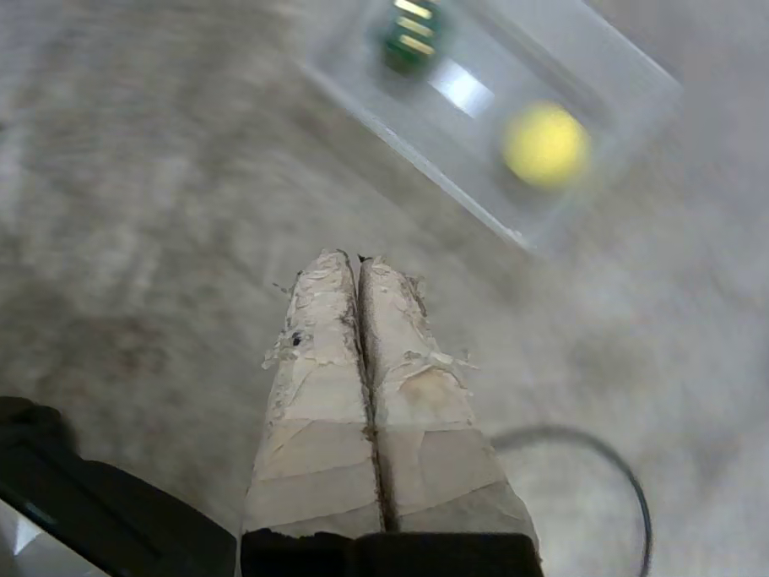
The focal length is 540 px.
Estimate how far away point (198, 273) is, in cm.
53.7
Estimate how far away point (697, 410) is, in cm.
52.9
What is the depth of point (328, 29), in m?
0.512
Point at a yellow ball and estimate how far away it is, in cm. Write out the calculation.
Pixel: (547, 144)
Edge pixels: (515, 117), (574, 175)
Apparent span = sqrt((574 - 515)^2 + (175 - 117)^2) = 83 px
Real span: about 7.3 cm
Distance from the camera = focal length * real span / apparent span = 540 * 7.3 / 83 = 47.5 cm
